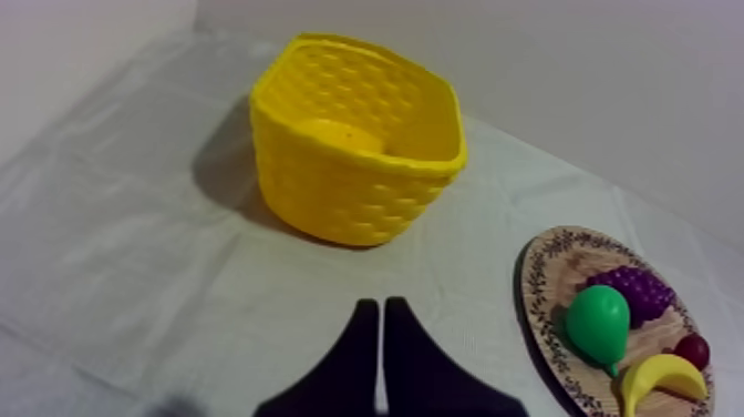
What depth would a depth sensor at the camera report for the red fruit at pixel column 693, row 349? About 14.6 inches.
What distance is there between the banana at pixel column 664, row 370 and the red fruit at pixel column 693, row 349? Just about 2.8 inches.
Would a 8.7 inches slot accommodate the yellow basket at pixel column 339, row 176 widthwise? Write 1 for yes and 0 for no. 1
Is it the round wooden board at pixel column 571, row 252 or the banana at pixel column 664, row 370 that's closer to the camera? The banana is closer.
